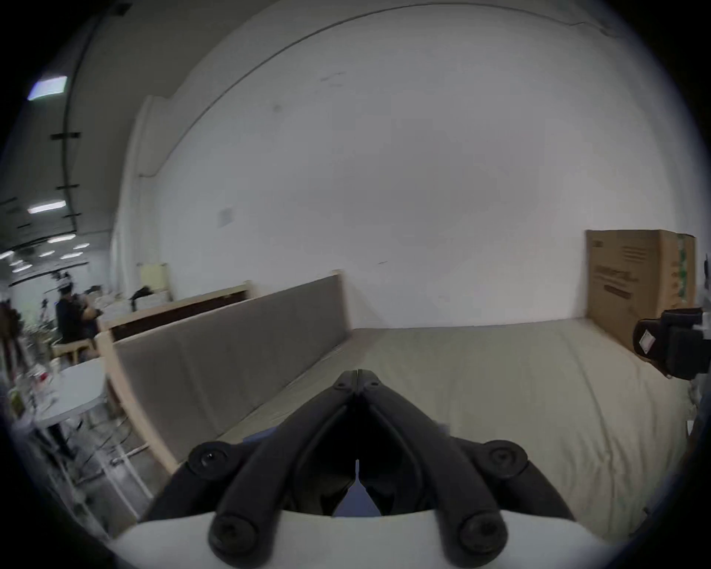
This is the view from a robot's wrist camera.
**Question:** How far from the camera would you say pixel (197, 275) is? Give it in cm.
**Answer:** about 207.3cm

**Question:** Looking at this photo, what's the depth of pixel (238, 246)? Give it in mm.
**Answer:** about 1654mm

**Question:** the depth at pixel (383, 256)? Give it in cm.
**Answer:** about 117.5cm

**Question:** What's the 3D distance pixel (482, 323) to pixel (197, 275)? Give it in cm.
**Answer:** about 282.9cm

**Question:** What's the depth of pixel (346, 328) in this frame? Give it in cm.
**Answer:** about 120.6cm

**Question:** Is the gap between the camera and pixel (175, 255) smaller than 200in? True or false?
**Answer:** true

